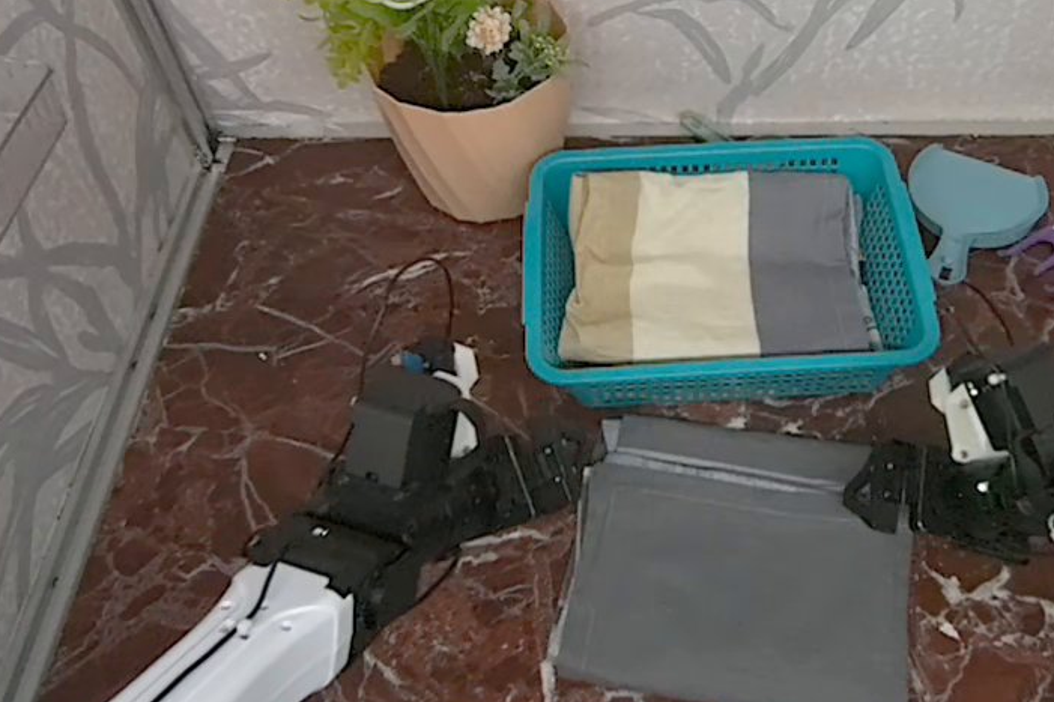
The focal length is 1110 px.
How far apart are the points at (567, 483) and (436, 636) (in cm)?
21.2
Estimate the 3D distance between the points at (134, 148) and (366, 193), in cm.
23.6
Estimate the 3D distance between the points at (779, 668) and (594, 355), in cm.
30.0
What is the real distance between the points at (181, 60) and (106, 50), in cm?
10.1
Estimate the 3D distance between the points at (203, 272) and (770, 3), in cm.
64.1
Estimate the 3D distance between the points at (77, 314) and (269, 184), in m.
0.236
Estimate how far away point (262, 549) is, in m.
0.613
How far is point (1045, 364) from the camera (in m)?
0.721
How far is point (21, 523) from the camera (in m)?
0.952
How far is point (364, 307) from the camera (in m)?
1.087
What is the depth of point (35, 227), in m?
0.979
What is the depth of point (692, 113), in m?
1.259
